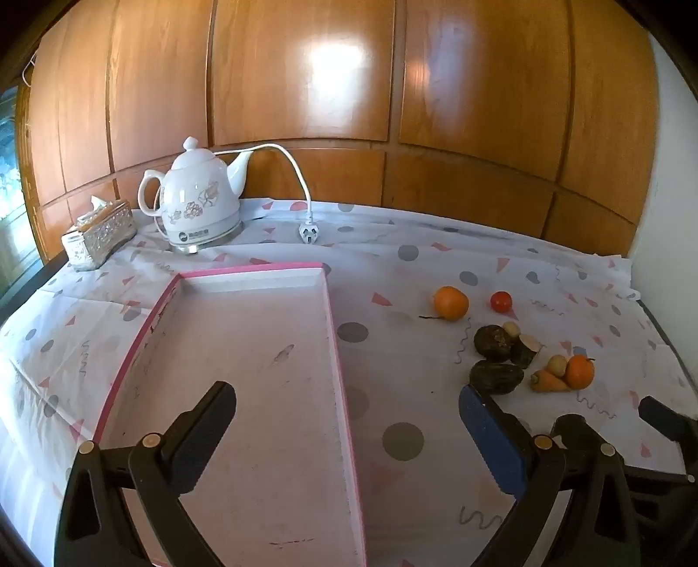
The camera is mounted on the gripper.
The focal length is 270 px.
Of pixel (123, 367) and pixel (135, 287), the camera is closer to pixel (123, 367).
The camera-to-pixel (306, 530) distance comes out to 117 millimeters.
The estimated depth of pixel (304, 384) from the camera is 208 millimeters.
